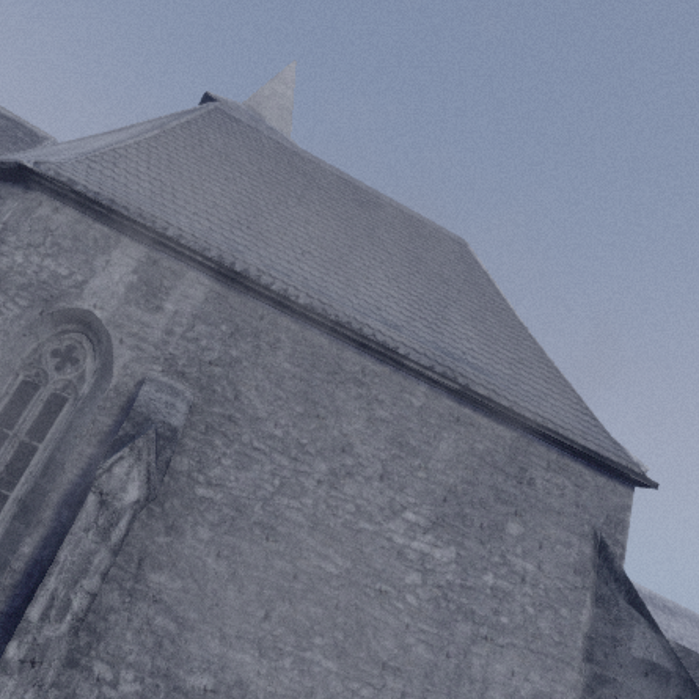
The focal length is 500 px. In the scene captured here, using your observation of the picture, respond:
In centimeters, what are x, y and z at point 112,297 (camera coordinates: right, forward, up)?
(-306, 624, 68)

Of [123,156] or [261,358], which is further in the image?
[123,156]

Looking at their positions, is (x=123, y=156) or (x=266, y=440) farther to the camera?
(x=123, y=156)

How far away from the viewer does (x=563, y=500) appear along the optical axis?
8090 mm

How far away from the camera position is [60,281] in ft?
19.8

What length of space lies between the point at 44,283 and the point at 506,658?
7708 millimetres

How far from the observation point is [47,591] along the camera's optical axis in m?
4.58

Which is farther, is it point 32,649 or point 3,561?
point 3,561

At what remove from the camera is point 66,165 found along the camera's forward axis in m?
6.42

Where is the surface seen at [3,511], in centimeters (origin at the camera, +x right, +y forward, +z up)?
(-394, 572, -182)

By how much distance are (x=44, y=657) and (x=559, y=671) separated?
645 cm

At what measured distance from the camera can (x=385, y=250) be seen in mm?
9819

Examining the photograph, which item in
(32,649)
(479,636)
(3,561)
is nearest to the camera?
(32,649)

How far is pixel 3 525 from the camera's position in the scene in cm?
569

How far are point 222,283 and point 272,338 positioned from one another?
3.38ft

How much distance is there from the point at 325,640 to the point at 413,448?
256cm

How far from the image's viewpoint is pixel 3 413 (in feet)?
19.3

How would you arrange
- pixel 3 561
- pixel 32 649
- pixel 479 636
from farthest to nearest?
pixel 479 636 > pixel 3 561 > pixel 32 649

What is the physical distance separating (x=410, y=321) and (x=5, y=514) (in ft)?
19.8

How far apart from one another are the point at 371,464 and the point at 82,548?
3.65m

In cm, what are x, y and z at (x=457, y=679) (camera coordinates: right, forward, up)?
(134, 705, -411)

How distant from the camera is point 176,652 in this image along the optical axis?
5940 millimetres

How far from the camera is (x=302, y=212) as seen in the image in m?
9.16
